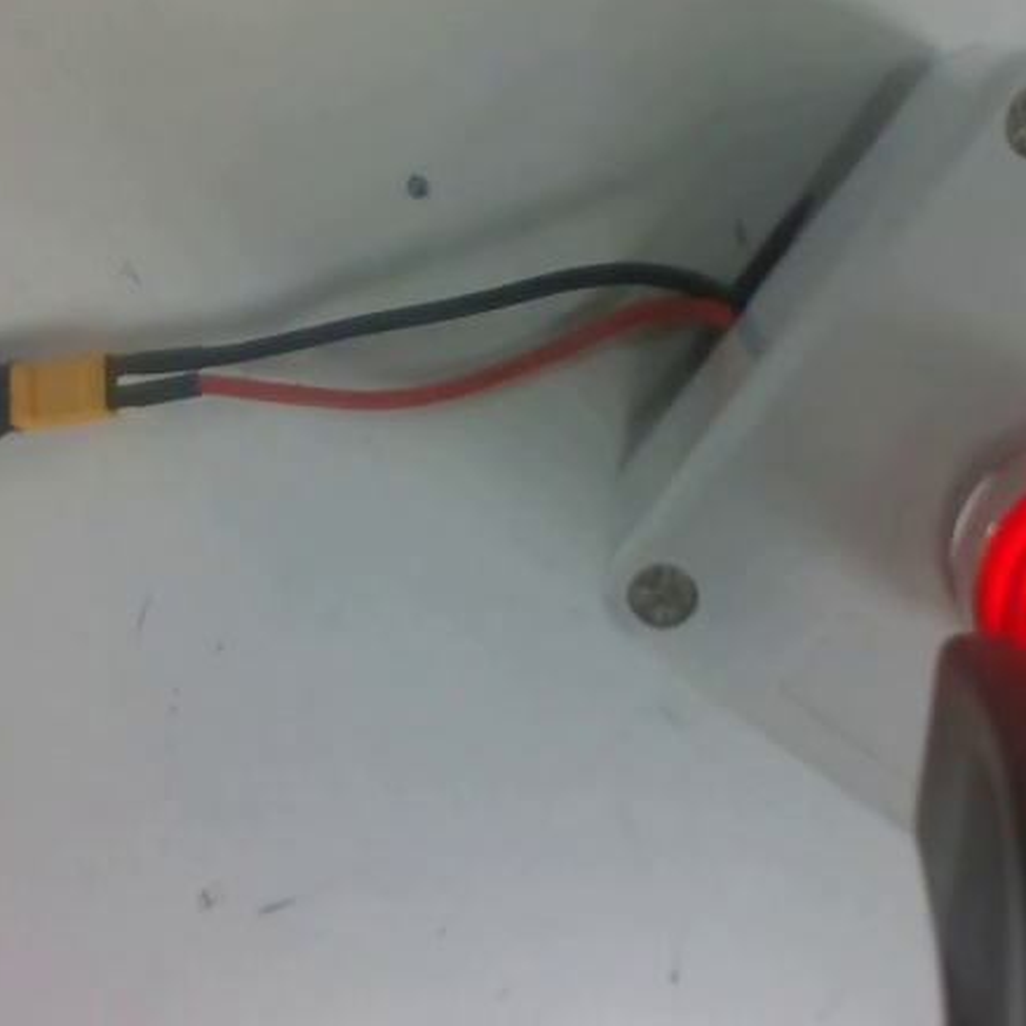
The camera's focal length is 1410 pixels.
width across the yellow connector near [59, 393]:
0.010 meters
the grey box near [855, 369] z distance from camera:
0.140 meters
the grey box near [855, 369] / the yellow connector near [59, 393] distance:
0.132 meters
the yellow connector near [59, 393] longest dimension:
0.016 meters
